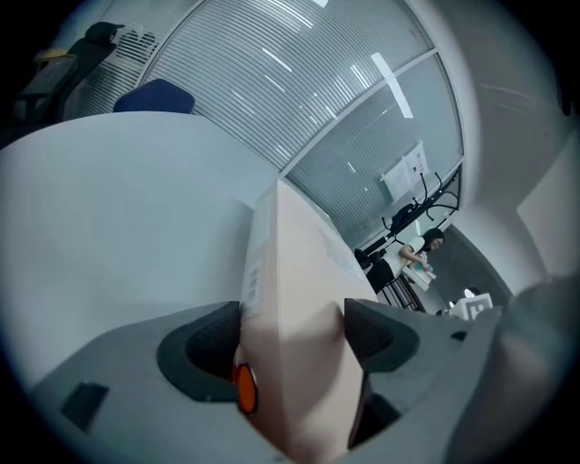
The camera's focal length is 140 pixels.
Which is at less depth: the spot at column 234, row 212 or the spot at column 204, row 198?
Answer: The spot at column 204, row 198.
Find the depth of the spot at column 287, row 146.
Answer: Approximately 26.9 inches.
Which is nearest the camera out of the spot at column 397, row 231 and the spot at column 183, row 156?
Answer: The spot at column 183, row 156.
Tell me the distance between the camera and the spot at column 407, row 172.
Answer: Approximately 31.9 inches.
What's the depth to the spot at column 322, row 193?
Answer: Approximately 35.4 inches.
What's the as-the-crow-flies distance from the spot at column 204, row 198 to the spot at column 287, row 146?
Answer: Approximately 25.9 inches.
